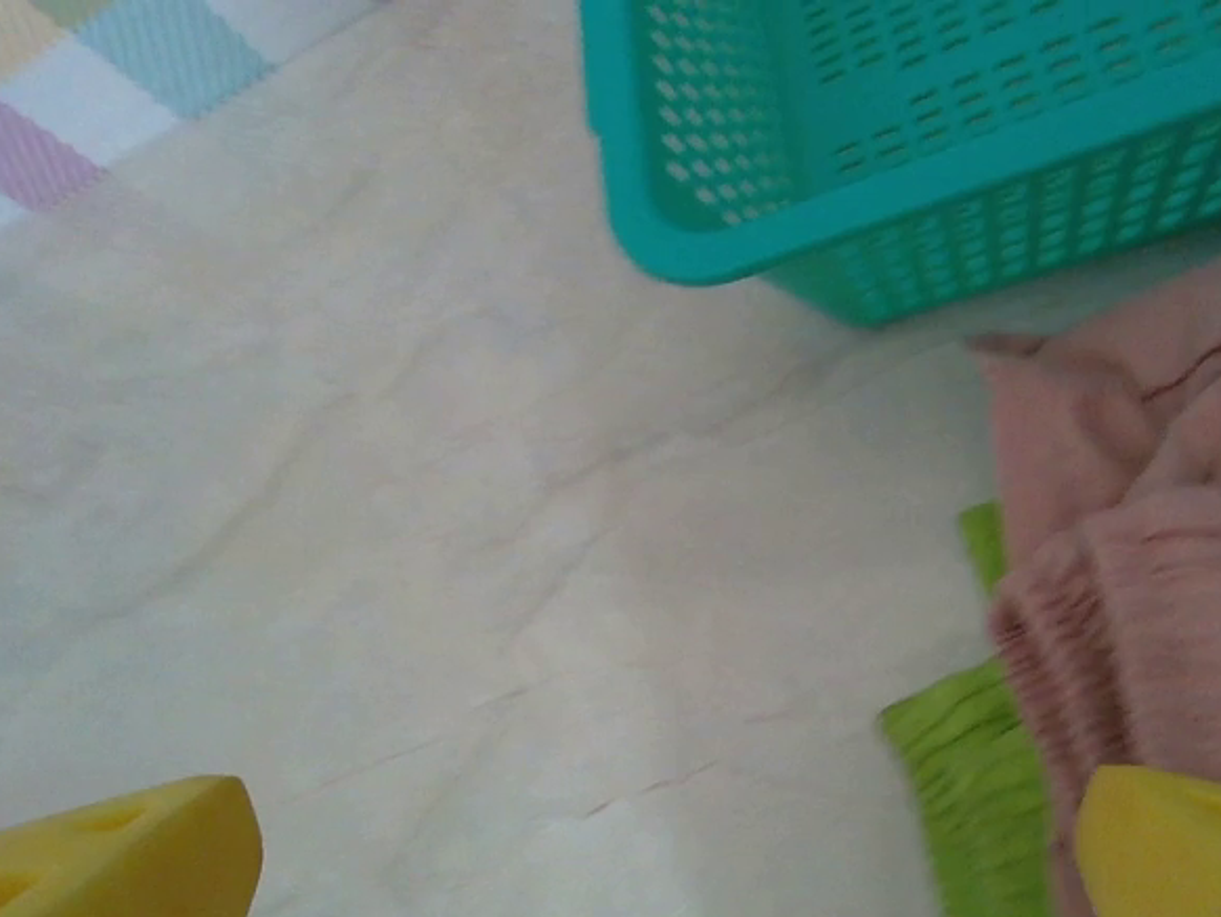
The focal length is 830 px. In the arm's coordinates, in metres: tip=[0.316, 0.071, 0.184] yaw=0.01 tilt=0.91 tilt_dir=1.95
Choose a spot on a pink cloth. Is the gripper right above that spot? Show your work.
Pink cloth: at (1186, 431)
Where the gripper would land: (912, 820)
Offset right in the image: about 0.080 m
Offset up in the image: about 0.081 m
Image right, in the arm's axes = (cos(yaw), sin(yaw)) = (cos(0.01), sin(0.01)) = (1.000, 0.010)
Image up, in the arm's axes = (-sin(yaw), cos(yaw)) = (-0.010, 1.000)
Move = offset right * image right + offset up * image up = 0.080 * (1.000, 0.010) + 0.081 * (-0.010, 1.000) = (0.079, 0.082) m
Target = tip + move = (0.316, 0.071) + (0.079, 0.082) = (0.395, 0.153) m
Length of the move = sqrt(0.079^2 + 0.082^2) = 0.114 m
Lined up (within 0.02 m)? 0.114 >= 0.02, so no
